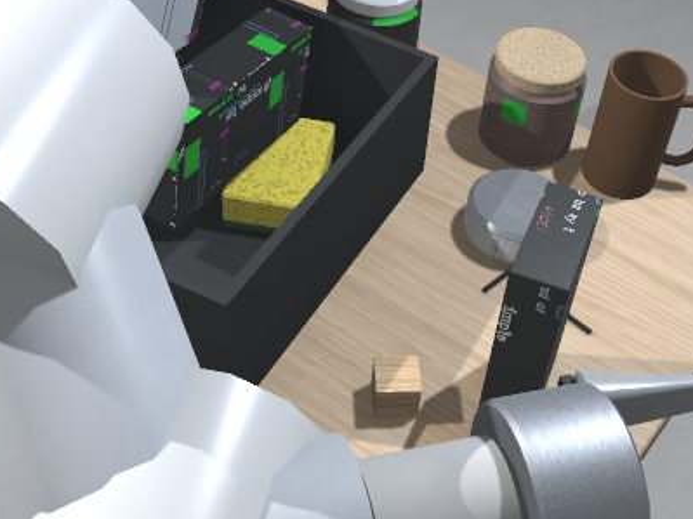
Operator: If I drew a straight line from the box located at (233, 110) to the mug located at (640, 124), how long would it be? Round it. Spell it out.
Robot: thirteen inches
Operator: Is it pixel (593, 98) or the sponge located at (278, 177) that's farther from the camera?
Robot: pixel (593, 98)
Operator: How much depth separates the box located at (233, 110) from pixel (388, 28)? Round it. Spell it out.
Robot: six inches
Operator: What distance separates pixel (118, 420) from the camera? Round it. Spell it out.
Robot: fourteen inches
Operator: From the camera, how far is the mug located at (640, 124)? Round it. Spell it out.
Robot: thirty-four inches
Operator: From where this photo was taken, how far away is pixel (537, 115)? Round it. Spell it out.
Robot: thirty-six inches
Operator: I'm trying to tell which is farther from the camera, pixel (362, 405) or pixel (455, 200).
Robot: pixel (455, 200)
Operator: Work out how far the sponge located at (278, 177) is from pixel (497, 374). Round it. Spell it out.
Robot: eleven inches
